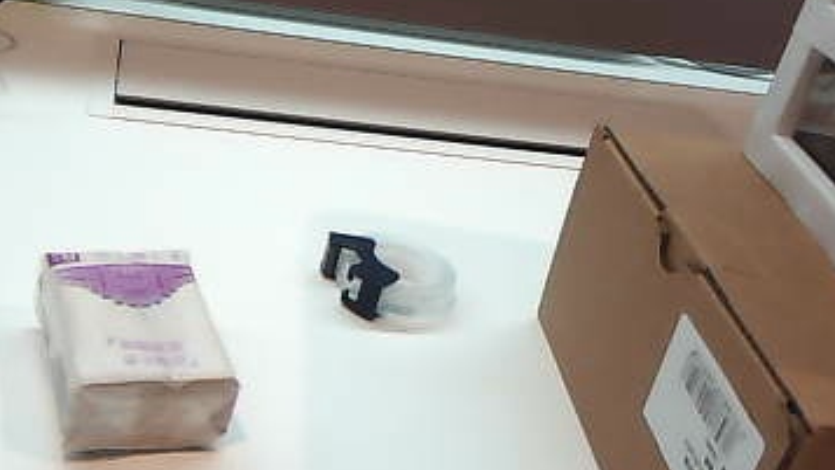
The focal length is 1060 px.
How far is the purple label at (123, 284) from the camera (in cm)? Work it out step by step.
Real span ≈ 3.9 cm
Endpoints: (68, 284), (185, 284)
Span in the image = 185 - 68 = 117 px
Distance = focal length · real span / span in the image = 1060 · 3.9 / 117 = 35.3 cm
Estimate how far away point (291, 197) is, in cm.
50.1
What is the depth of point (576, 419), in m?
0.39
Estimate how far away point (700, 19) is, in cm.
71.5
